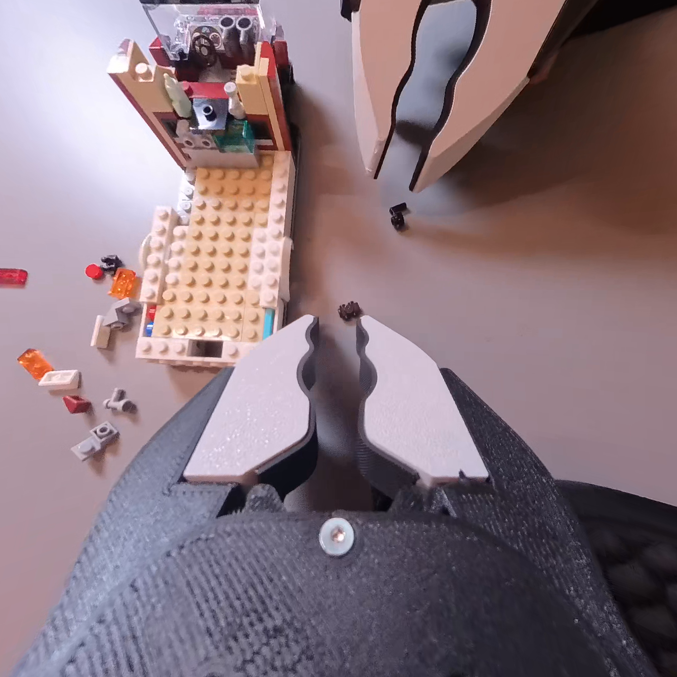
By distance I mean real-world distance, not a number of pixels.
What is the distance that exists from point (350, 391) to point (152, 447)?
0.300 feet

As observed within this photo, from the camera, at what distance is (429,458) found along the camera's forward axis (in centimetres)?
6.7

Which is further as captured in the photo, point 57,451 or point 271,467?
point 57,451

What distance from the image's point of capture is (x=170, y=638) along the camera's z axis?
39mm

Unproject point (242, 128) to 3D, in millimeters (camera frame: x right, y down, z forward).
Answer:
(-43, -95, 131)

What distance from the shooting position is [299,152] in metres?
0.170

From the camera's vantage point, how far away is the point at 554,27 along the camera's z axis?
0.327 ft

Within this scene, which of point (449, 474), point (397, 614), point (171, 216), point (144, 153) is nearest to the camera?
point (397, 614)

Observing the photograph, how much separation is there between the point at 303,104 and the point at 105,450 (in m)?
0.221

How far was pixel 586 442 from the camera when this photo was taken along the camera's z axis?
0.137 metres

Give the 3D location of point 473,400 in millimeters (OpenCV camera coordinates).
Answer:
(39, 18, 82)

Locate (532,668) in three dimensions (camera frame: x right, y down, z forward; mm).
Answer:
(25, 43, 37)

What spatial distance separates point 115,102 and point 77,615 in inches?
9.92

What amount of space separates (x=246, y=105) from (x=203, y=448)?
5.31 inches

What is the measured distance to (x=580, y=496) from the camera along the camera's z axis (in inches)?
4.78

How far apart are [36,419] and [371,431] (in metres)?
0.179

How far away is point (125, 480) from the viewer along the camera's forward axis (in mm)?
62

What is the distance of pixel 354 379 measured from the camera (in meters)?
0.146

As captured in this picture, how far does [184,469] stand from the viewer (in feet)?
0.210

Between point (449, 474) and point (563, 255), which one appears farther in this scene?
point (563, 255)

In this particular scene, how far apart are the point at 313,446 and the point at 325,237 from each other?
0.392 feet

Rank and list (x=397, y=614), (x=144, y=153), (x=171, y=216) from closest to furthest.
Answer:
(x=397, y=614) → (x=171, y=216) → (x=144, y=153)

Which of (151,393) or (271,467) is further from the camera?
(151,393)
